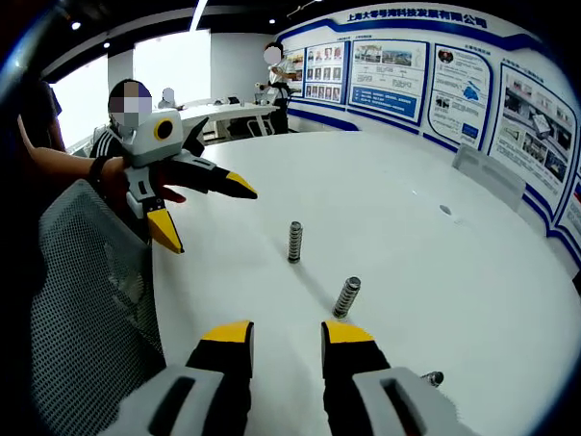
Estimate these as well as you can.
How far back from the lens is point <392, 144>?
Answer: About 88.5 centimeters.
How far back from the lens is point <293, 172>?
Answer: About 48.9 centimeters.
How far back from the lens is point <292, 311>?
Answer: About 20.1 centimeters.
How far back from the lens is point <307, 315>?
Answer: About 19.8 centimeters.
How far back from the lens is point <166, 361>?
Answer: About 13.6 centimeters.
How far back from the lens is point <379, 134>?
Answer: About 107.1 centimeters.
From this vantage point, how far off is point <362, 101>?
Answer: About 234.7 centimeters.
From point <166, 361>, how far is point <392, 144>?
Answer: About 111.1 centimeters.
